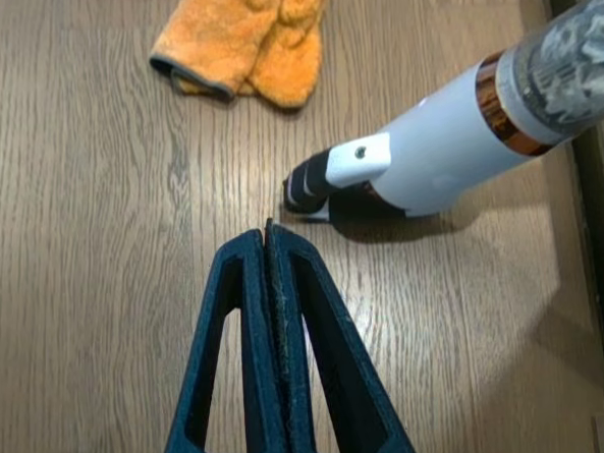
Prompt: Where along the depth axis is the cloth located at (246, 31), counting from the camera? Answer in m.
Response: Its depth is about 0.652 m.

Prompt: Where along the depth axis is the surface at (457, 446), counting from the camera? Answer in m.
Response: Its depth is about 0.609 m.

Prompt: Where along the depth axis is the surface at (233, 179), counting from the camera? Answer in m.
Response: Its depth is about 0.646 m.

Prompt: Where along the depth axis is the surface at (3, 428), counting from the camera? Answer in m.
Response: Its depth is about 0.556 m.

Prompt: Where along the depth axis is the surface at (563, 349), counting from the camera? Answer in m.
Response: Its depth is about 0.649 m.

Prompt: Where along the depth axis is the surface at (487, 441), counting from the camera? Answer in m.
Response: Its depth is about 0.615 m.

